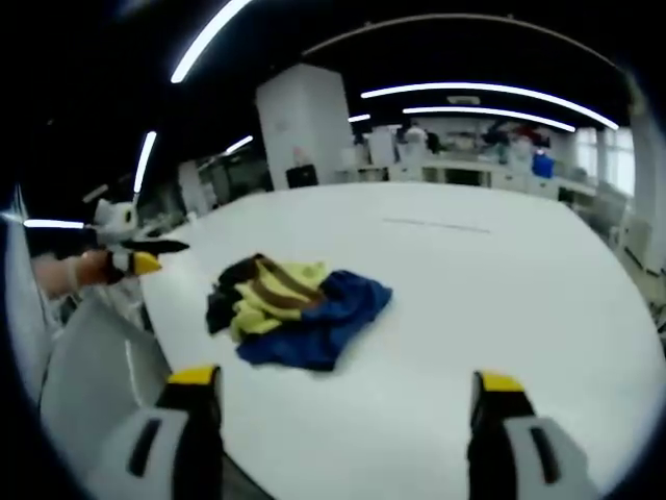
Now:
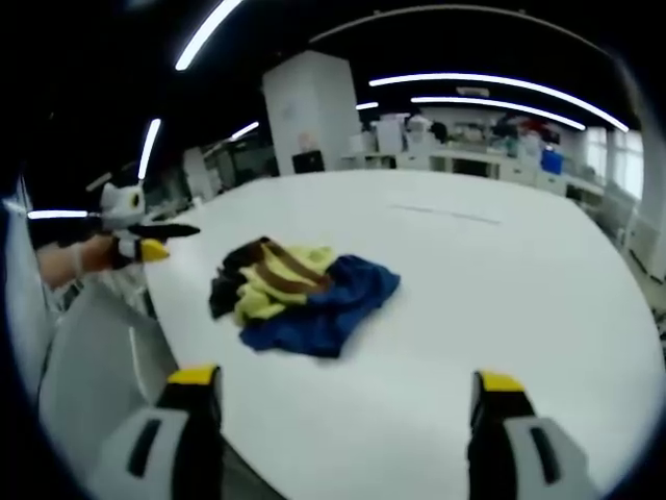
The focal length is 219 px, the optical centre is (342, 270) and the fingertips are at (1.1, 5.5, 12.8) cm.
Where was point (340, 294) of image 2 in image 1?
[333, 308]
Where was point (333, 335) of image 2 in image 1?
[327, 349]
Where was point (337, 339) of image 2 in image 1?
[332, 352]
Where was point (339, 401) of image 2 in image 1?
[335, 412]
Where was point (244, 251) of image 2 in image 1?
[239, 268]
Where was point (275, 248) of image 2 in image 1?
[269, 265]
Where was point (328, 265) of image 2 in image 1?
[321, 280]
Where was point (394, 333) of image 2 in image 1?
[388, 345]
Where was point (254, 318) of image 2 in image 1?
[250, 333]
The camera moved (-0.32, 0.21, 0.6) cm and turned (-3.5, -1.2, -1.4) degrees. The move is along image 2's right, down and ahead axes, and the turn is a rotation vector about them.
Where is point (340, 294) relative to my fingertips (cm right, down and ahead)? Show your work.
Match in image 1: (333, 308)
Lens distortion: small
With the camera's turn undone = (333, 308) rotated by (3.5, 1.2, 1.4) degrees = (337, 294)
Shift in x = 337 - 340 = -3 px, too small to triangulate
Depth by eye ≈ 24.3 cm
Right of the camera = (x - centre x) · depth / focal length = (340 - 342) · 24.3 / 219 = -0.2 cm
Down from the camera = (y - centre y) · depth / focal length = (294 - 270) · 24.3 / 219 = 2.7 cm
Offset = (right, down, depth) - fingertips = (-0.2, 2.7, 24.3) - (1.1, 5.5, 12.8) = (-1.3, -2.8, 11.5) cm
Is that point where the fingertips would close? no
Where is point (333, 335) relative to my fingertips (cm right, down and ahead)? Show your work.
Match in image 1: (327, 349)
Lens distortion: small
With the camera's turn undone = (327, 349) rotated by (3.5, 1.2, 1.4) degrees = (330, 334)
Shift in x = 330 - 333 = -3 px, too small to triangulate
Depth by eye ≈ 21.4 cm
Right of the camera ≈ -0.9 cm
Down from the camera ≈ 6.6 cm
Offset = (right, down, depth) - fingertips = (-0.9, 6.6, 21.4) - (1.1, 5.5, 12.8) = (-2.0, 1.1, 8.6) cm
Is that point where the fingertips would close? no
